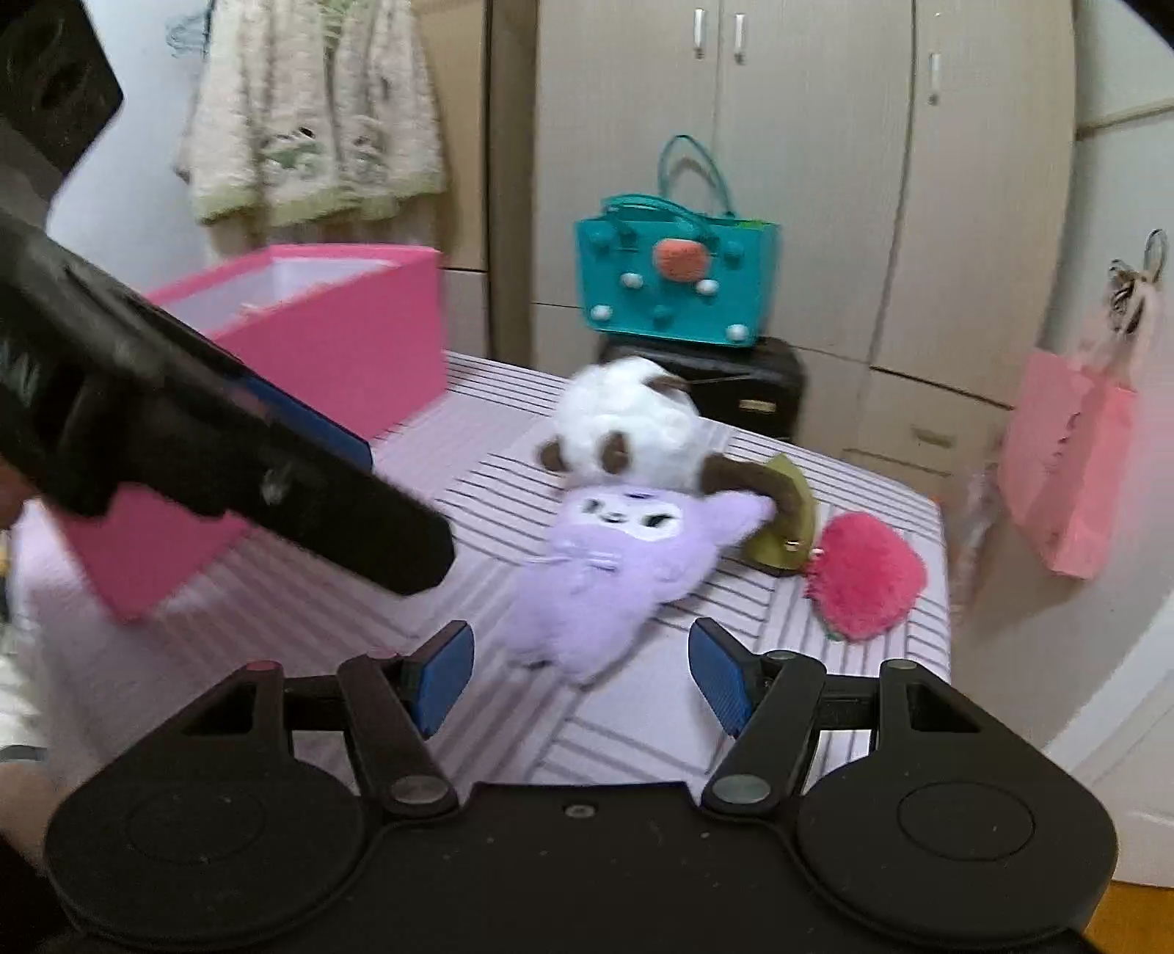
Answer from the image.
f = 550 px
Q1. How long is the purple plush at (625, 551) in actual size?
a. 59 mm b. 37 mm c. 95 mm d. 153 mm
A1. c.

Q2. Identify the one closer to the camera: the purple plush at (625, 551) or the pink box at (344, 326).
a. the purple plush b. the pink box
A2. a.

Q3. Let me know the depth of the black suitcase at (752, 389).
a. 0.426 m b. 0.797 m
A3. b.

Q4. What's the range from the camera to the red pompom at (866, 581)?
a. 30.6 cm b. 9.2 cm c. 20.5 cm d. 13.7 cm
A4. c.

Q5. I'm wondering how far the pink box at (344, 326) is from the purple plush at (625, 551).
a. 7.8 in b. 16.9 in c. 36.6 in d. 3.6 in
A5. a.

